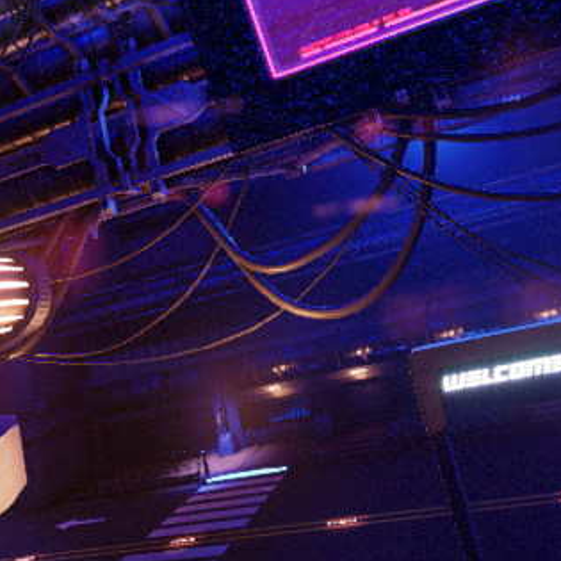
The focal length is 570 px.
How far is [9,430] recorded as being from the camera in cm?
663

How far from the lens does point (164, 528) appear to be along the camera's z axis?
26597mm

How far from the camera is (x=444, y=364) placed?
24.5 ft

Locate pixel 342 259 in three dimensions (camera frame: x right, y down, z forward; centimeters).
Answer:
(357, -148, 3308)

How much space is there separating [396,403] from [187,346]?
12345 millimetres

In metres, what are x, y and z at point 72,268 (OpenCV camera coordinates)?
(-4.20, -0.35, 11.68)

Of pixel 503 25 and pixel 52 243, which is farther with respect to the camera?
pixel 52 243

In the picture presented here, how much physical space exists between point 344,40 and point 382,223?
23.0m

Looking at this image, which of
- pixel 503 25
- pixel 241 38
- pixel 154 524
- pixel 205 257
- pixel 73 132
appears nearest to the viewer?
pixel 503 25

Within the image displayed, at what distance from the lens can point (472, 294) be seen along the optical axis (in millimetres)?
27417

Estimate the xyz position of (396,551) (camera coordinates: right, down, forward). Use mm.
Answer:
(3536, 7944, 19442)

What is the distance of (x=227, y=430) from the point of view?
35.0 meters

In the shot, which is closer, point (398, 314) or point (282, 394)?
point (398, 314)

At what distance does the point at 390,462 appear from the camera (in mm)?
27019

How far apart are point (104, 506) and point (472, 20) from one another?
3062 cm

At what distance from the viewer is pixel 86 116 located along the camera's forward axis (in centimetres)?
1020

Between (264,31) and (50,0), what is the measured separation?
4745mm

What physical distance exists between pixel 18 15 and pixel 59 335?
29095 mm

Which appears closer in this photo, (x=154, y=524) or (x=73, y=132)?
(x=73, y=132)

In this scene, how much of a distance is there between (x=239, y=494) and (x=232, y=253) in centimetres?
2049

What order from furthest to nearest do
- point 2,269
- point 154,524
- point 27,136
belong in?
point 154,524 > point 27,136 > point 2,269

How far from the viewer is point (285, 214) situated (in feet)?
146

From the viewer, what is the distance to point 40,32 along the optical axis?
10411 mm
